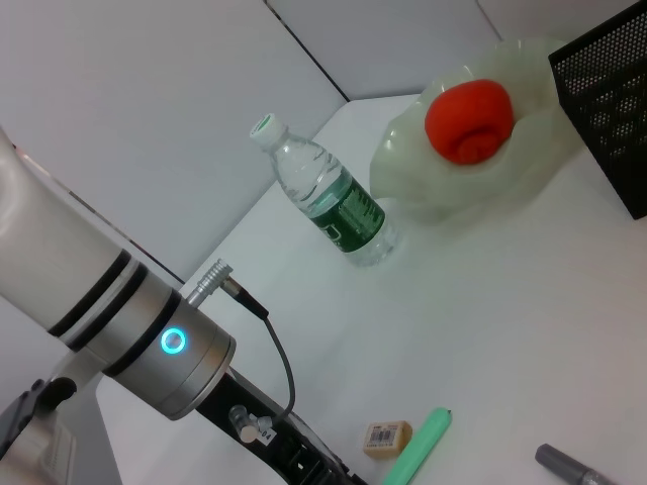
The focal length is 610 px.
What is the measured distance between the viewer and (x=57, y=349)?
2.940 ft

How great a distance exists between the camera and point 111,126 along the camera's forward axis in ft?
2.894

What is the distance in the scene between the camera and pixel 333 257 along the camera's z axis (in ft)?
2.272

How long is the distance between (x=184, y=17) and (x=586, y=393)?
2.524 ft

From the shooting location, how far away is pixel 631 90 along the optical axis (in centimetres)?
36.8

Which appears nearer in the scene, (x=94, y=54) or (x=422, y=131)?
(x=422, y=131)

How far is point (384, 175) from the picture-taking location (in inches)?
24.88

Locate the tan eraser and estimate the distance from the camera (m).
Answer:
[386,435], 0.431 m

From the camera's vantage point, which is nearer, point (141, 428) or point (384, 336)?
point (384, 336)

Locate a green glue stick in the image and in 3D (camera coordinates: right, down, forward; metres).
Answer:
(417, 460), at (0.057, 0.143, 0.406)

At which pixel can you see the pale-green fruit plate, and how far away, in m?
(523,169), 0.544 m

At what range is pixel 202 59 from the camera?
0.922m

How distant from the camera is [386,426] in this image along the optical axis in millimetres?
438

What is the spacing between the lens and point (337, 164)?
58.2 centimetres

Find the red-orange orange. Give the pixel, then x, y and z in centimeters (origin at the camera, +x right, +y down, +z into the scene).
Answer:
[469,122], at (13.4, -11.7, 59.1)

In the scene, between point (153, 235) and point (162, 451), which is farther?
point (153, 235)

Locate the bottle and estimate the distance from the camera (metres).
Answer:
(334, 197), 0.576 metres

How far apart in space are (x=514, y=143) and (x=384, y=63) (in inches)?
15.53

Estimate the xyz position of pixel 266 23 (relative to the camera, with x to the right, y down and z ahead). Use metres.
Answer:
(-0.099, -0.342, 0.954)

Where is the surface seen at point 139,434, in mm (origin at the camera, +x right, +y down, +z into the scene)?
(-222, 222, 716)

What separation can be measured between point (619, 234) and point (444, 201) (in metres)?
0.172

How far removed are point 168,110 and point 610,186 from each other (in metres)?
0.652
